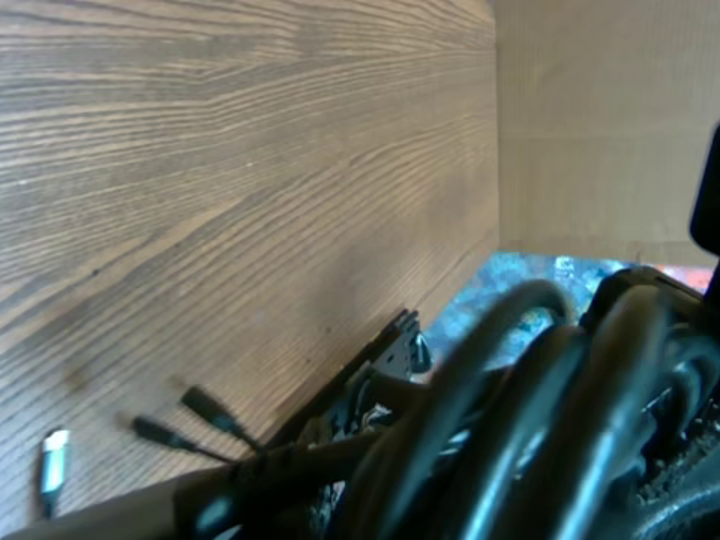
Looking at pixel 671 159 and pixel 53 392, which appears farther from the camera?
pixel 671 159

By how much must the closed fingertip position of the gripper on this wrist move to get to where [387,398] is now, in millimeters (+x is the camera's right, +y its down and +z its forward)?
(27, 83, 349)

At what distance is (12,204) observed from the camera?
0.233 meters

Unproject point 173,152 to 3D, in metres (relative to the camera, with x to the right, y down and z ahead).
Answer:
(-0.119, -0.075, 0.307)

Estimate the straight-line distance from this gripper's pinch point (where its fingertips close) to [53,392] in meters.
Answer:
0.233

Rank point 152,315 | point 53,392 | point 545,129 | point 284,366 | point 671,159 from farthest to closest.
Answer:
1. point 545,129
2. point 671,159
3. point 284,366
4. point 152,315
5. point 53,392

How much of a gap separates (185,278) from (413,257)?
35.1cm

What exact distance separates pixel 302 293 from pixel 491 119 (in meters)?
0.560

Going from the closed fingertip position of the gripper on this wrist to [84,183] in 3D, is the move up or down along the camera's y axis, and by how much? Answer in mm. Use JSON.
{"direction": "up", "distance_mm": 81}

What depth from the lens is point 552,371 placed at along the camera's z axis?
0.077 m

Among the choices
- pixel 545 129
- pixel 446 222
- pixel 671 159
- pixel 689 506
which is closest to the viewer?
pixel 689 506

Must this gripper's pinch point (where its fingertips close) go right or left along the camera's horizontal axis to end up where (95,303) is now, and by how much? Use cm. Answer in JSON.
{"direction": "left", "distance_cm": 14.8}

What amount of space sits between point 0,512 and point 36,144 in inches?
7.34

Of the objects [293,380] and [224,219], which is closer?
[224,219]

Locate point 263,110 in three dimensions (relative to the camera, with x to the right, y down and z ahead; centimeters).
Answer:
(-7.4, -12.2, 37.1)

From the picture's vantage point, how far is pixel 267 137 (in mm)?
379

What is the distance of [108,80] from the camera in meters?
0.268

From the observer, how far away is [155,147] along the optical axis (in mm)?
296

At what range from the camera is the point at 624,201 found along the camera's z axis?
32.04 inches

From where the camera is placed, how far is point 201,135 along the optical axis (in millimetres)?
325

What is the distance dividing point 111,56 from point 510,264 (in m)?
0.835

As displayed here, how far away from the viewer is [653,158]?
2.528 ft

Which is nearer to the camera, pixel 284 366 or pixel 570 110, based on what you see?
pixel 284 366

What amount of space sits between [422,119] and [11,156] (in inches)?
18.45

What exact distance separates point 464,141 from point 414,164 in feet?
0.573

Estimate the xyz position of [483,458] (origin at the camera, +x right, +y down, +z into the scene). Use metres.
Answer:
(0.018, 0.028, 0.071)

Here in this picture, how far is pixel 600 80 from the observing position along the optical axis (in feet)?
2.519
